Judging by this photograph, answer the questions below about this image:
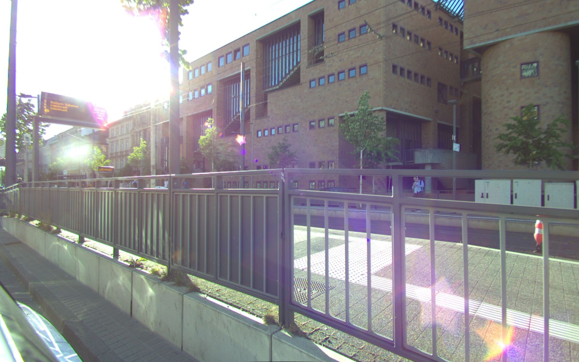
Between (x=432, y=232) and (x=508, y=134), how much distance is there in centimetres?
1529

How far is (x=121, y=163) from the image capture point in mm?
68319

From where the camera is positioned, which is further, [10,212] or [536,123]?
[536,123]

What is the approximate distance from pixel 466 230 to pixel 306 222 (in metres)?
5.37

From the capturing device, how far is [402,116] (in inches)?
1195

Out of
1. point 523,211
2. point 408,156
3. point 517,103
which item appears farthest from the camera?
point 408,156

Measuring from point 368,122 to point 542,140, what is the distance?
12.3 m

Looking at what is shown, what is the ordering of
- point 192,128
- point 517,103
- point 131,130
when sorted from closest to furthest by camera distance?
1. point 517,103
2. point 192,128
3. point 131,130

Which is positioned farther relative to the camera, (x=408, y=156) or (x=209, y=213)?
(x=408, y=156)

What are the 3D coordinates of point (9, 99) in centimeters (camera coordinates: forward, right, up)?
(1163, -1065, 302)

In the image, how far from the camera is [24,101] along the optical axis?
15171 millimetres

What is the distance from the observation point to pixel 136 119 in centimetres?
6270

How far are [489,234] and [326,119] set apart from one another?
2403 centimetres

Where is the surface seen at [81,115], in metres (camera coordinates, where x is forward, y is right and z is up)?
(8.77, -5.92, 1.82)

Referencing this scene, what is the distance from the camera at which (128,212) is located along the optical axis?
11.2 feet

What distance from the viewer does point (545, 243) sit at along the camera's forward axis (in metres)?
6.97

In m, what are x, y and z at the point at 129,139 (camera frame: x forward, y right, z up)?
(64.84, -33.47, 8.57)

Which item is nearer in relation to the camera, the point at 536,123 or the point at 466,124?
the point at 536,123

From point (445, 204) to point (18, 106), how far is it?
20.3 metres

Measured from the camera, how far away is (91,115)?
894 cm

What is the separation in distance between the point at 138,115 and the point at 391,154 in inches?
2159

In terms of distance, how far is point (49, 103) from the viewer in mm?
8155

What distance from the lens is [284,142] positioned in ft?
104
